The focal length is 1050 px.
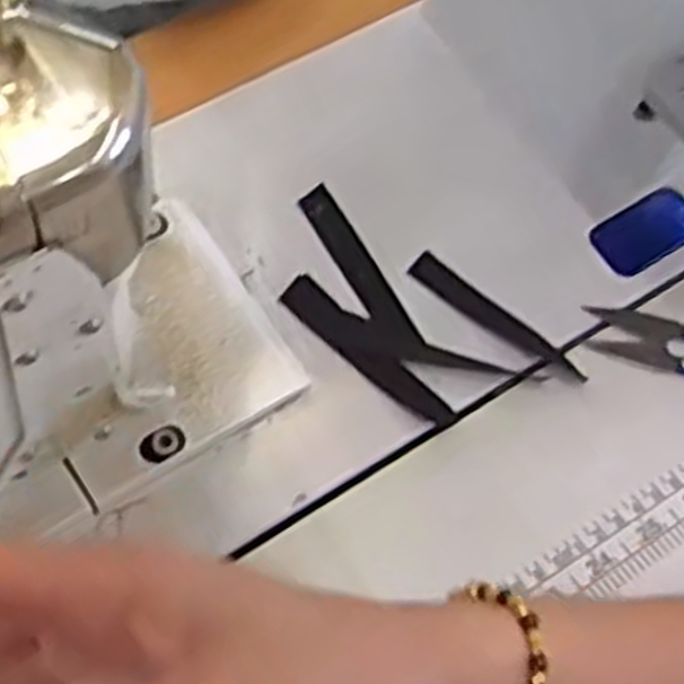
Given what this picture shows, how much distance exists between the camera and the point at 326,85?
0.50 meters

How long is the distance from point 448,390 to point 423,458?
34 mm

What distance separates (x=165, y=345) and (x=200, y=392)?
0.079 ft

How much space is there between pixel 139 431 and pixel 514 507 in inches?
5.94

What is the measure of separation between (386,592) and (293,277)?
5.44 inches

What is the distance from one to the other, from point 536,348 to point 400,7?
200 mm

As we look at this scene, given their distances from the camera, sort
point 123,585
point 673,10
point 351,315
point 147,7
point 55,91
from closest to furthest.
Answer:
point 123,585 < point 55,91 < point 673,10 < point 351,315 < point 147,7

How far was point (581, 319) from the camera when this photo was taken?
1.541 ft

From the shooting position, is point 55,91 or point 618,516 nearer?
point 55,91

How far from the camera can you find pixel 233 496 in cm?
40.8

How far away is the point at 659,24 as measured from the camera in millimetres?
415

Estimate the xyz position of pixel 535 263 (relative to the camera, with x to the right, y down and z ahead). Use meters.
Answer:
(0.086, -0.034, 0.476)

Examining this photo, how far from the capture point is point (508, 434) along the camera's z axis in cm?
43.0

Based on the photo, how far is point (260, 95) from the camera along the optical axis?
1.601 feet

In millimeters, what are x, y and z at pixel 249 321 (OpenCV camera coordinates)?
(-39, -8, 433)

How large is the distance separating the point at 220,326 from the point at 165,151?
3.49 inches

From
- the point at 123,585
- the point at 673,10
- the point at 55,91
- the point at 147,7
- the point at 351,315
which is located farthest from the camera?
the point at 147,7

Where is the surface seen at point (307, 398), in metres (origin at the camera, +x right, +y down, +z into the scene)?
(-0.014, 0.023, 0.428)

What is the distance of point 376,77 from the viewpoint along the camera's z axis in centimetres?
50.3

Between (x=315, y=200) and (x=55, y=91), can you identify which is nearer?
(x=55, y=91)

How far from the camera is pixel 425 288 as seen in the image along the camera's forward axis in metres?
0.46

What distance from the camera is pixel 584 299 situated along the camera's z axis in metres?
0.48
